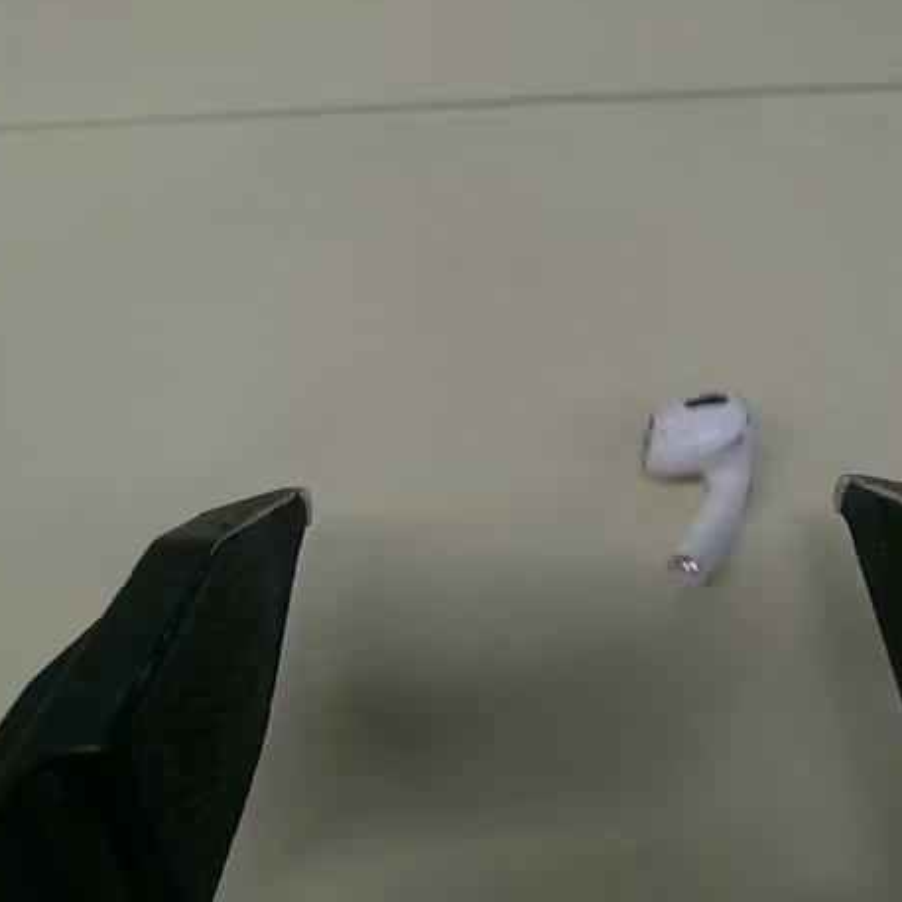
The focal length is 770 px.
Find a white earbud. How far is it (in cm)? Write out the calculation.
Position in the image: (731, 477)
Edge pixels: (699, 392), (699, 583)
Size in pixels = 583 - 392 = 191 px
Actual size: about 2.9 cm
Depth = focal length * actual size / size in pixels = 770 * 2.9 / 191 = 11.7 cm
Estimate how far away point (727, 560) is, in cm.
11.3
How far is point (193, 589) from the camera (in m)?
0.067
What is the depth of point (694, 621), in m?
0.108
